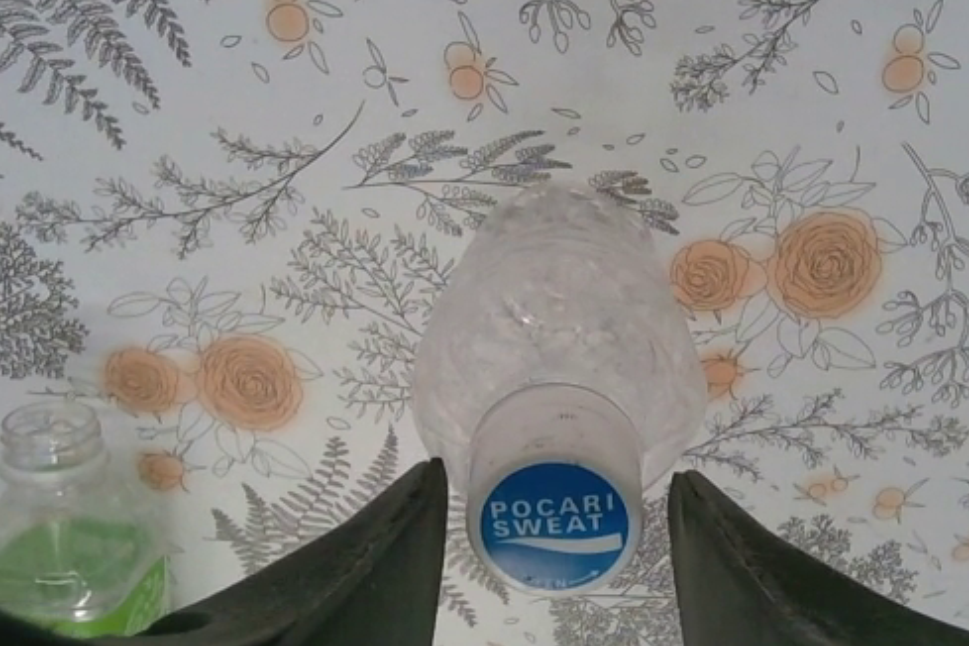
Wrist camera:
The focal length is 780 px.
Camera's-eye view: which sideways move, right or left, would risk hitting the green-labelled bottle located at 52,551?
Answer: left
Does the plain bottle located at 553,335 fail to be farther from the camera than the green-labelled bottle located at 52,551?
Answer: yes
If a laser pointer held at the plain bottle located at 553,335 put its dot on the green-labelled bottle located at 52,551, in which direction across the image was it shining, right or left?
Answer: left
